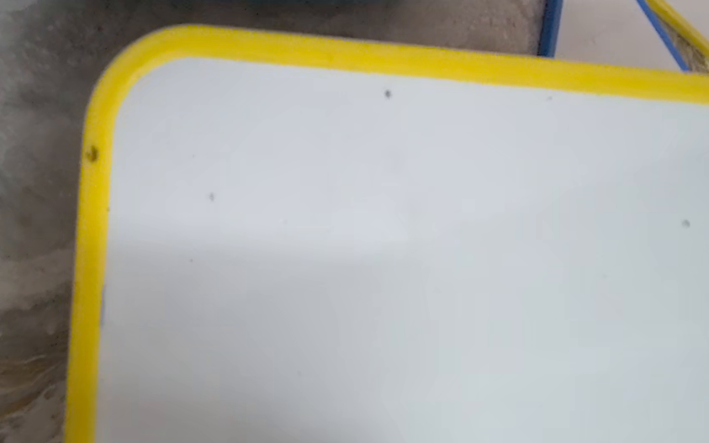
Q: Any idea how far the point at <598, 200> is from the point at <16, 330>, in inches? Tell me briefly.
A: distance from the point at <598, 200> to the point at <16, 330> is roughly 4.8in
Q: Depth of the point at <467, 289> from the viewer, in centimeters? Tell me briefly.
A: The distance between the lens and the point at <467, 289> is 12.0cm.
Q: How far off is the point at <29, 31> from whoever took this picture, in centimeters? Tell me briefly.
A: From the viewpoint of this photo, the point at <29, 31> is 12.4cm away.
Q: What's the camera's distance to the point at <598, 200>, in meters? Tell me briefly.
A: Measured from the camera, the point at <598, 200> is 0.131m away.
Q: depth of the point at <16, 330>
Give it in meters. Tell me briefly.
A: In camera coordinates, the point at <16, 330> has a depth of 0.107m.
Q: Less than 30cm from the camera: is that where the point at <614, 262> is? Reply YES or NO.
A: YES.
